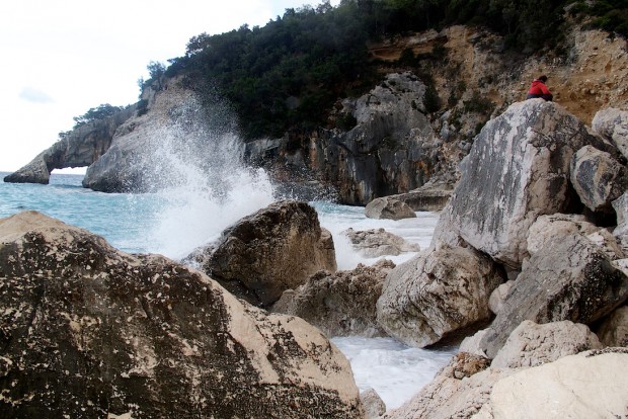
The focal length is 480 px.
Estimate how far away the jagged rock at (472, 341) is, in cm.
409.4
